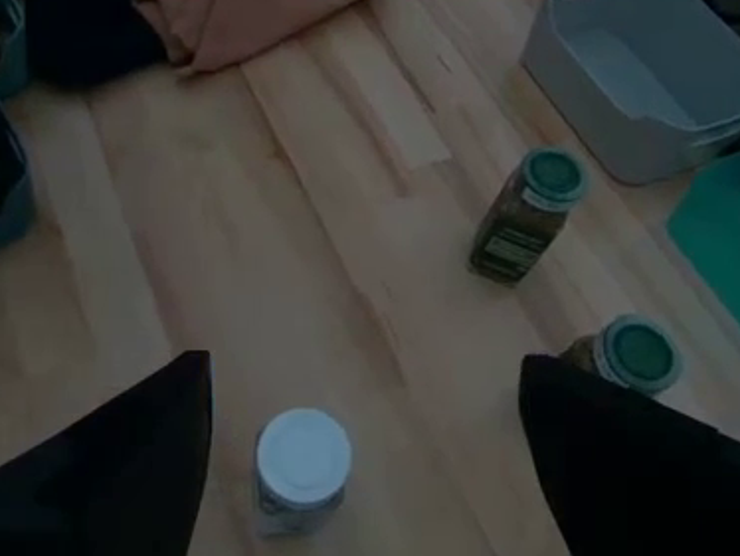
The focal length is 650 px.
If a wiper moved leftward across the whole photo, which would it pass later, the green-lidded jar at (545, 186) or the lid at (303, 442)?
the lid
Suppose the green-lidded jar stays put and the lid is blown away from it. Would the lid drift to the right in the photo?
no
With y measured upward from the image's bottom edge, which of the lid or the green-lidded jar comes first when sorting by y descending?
the green-lidded jar
